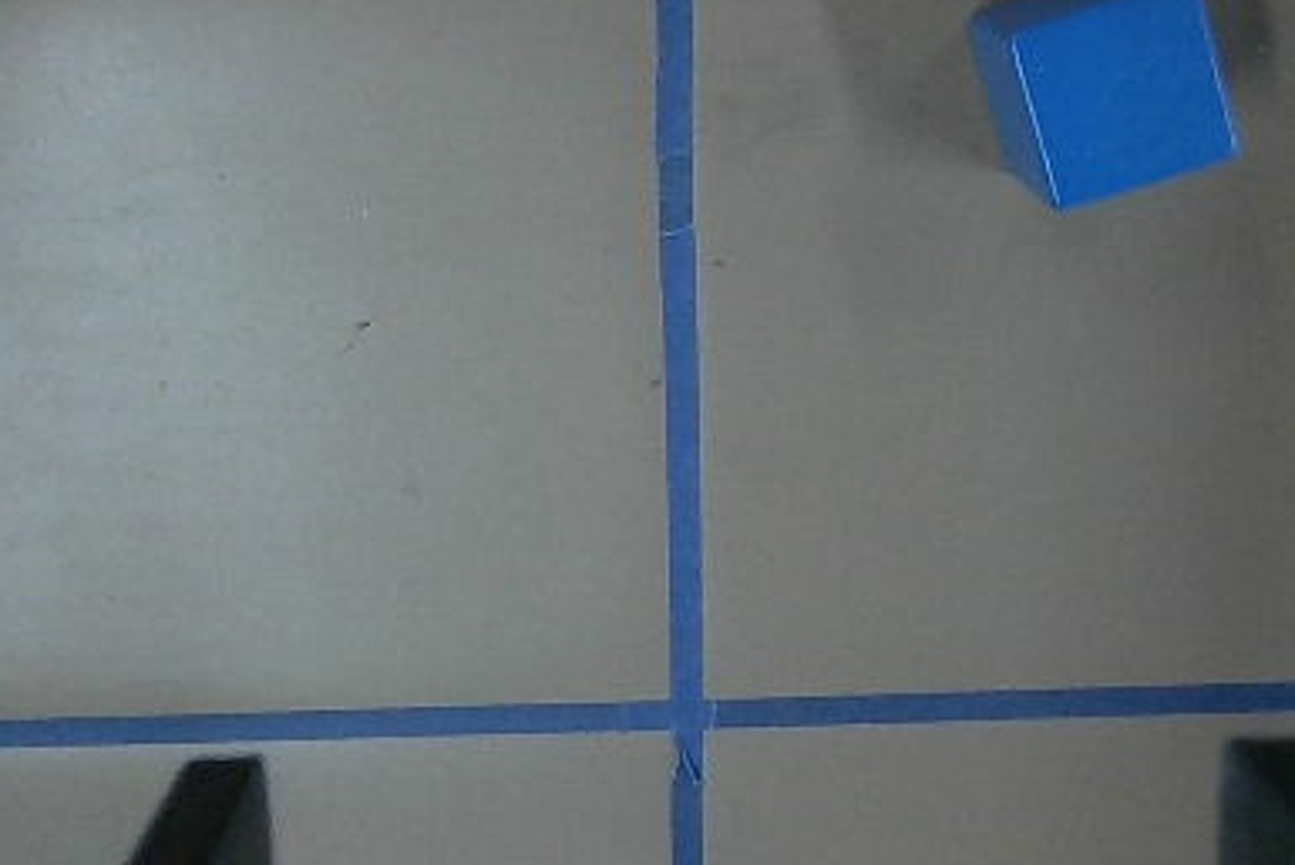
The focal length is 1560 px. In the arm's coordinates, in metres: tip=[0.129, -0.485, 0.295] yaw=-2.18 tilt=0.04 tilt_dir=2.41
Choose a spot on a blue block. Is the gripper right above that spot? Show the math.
Blue block: at (1101, 75)
Where the gripper would land: (667, 265)
Offset right in the picture ~ 0.108 m
Offset up in the picture ~ 0.056 m
Picture right, in the arm's axes = (cos(yaw), sin(yaw)) = (cos(-2.18), sin(-2.18)) = (-0.572, -0.820)
Picture up, in the arm's axes = (-sin(yaw), cos(yaw)) = (0.820, -0.572)
Move = offset right * picture right + offset up * picture up = 0.108 * (-0.572, -0.820) + 0.056 * (0.820, -0.572) = (-0.016, -0.121) m
New position = tip + move = (0.129, -0.485) + (-0.016, -0.121) = (0.113, -0.606) m
Distance to move = sqrt((-0.016)**2 + (-0.121)**2) = 0.122 m
Lined up (within 0.02 m)? 0.122 >= 0.02, so no
